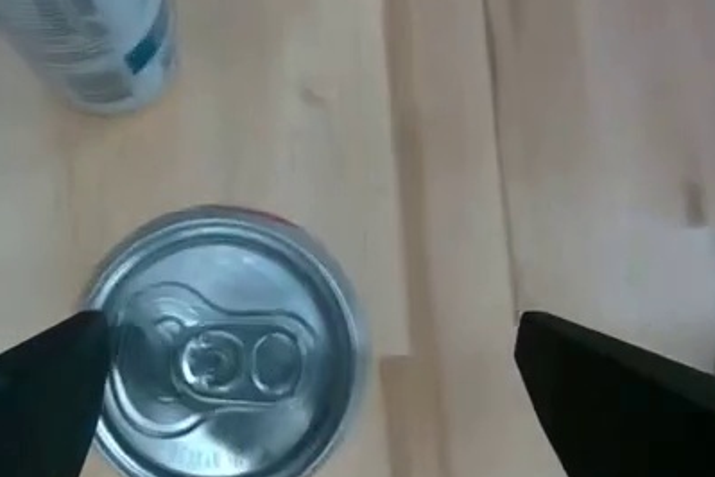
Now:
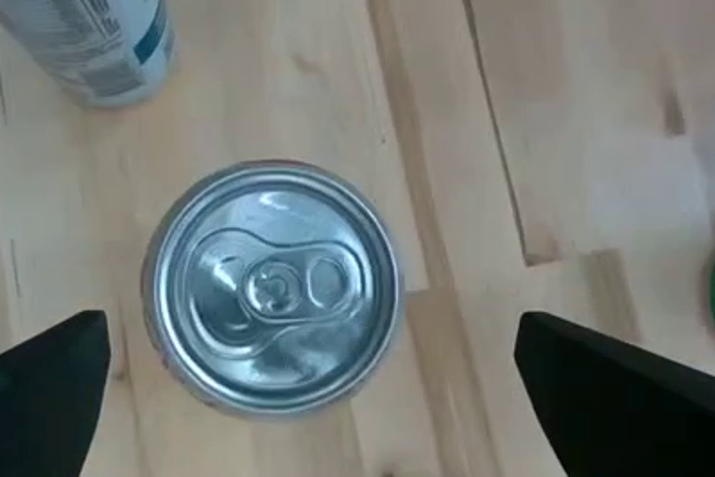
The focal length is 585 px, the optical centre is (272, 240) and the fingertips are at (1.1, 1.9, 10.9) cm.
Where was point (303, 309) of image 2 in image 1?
[242, 390]
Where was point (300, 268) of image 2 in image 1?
[245, 340]
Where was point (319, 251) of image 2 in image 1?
[270, 324]
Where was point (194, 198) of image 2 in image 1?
[139, 242]
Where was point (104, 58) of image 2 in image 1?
[91, 63]
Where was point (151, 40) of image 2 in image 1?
[146, 50]
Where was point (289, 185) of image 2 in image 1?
[247, 242]
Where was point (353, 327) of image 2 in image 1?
[300, 415]
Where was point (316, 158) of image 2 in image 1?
[308, 198]
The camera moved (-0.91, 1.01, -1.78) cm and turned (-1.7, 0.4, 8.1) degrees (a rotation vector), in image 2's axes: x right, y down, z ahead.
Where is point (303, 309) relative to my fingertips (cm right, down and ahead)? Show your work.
In image 1: (242, 390)
Lens distortion: small
Corrected for the turn = (242, 390) rotated by (1.7, -0.4, -8.1) degrees = (258, 375)
Parallax in y = 375 - 309 = 66 px
Pixels from centre = 375 - 240 = 135 px
Depth = (focal length × move down - pixels from centre × move ahead) / parallax = (585 × 1.01 - 135 × (-1.78)) / 66 = (590.85 - (-240.3)) / 66 = 831.15 / 66 = 12.6 cm
Right of the camera = (x - centre x) × depth / focal length = (303 - 272) × 12.6 / 585 = 0.7 cm
Down from the camera = (y - centre y) × depth / focal length = (309 - 240) × 12.6 / 585 = 1.5 cm
Offset = (right, down, depth) - fingertips = (0.7, 1.5, 12.6) - (1.1, 1.9, 10.9) = (-0.4, -0.4, 1.7) cm
Would closing now pinch that exact spot? no
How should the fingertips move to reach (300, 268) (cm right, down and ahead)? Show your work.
In image 1: (245, 340)
Lens distortion: small
Corrected for the turn = (245, 340) rotated by (1.7, -0.4, -8.1) degrees = (254, 325)
Parallax in y = 325 - 268 = 57 px
Pixels from centre = 325 - 240 = 85 px
Depth = (focal length × move down - pixels from centre × move ahead) / parallax = (585 × 1.01 - 85 × (-1.78)) / 57 = (590.85 - (-151.3)) / 57 = 742.15 / 57 = 13.0 cm
Right of the camera = (x - centre x) × depth / focal length = (300 - 272) × 13.0 / 585 = 0.6 cm
Down from the camera = (y - centre y) × depth / focal length = (268 - 240) × 13.0 / 585 = 0.6 cm
Offset = (right, down, depth) - fingertips = (0.6, 0.6, 13.0) - (1.1, 1.9, 10.9) = (-0.5, -1.3, 2.1) cm
Would closing now pinch that exact spot? no
